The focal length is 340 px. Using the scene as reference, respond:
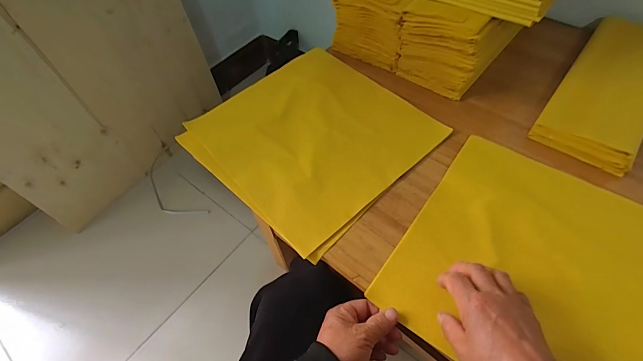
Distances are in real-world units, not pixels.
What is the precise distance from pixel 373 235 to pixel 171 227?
768 millimetres

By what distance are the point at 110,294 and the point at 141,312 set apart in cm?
10.3

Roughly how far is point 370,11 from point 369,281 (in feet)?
1.377

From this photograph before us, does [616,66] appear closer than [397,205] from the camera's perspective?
No

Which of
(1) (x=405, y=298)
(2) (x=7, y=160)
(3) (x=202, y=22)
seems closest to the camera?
(1) (x=405, y=298)

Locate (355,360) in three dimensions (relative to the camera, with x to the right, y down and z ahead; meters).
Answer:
(0.032, 0.170, 0.320)

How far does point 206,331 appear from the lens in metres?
0.855

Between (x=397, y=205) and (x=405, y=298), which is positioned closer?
(x=405, y=298)

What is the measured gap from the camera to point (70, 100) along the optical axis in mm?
848

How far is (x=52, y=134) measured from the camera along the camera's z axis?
0.842 meters

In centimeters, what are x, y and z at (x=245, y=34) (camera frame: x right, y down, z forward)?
(-28.1, -53.9, 124.6)

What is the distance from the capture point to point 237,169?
19.68 inches

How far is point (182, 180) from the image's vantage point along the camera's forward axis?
3.479 ft

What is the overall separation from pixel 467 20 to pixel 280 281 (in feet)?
1.461

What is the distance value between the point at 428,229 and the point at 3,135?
923 millimetres

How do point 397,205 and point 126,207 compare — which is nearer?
point 397,205

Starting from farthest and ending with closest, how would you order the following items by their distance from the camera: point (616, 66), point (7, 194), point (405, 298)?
1. point (7, 194)
2. point (616, 66)
3. point (405, 298)

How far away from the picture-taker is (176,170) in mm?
1070

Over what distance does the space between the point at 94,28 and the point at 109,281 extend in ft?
2.138

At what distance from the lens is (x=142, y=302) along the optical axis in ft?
2.986

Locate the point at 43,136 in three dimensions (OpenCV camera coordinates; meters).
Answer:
(-0.682, -0.107, 0.829)

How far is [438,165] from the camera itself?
1.584 feet

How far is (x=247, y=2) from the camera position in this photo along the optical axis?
121.4 cm
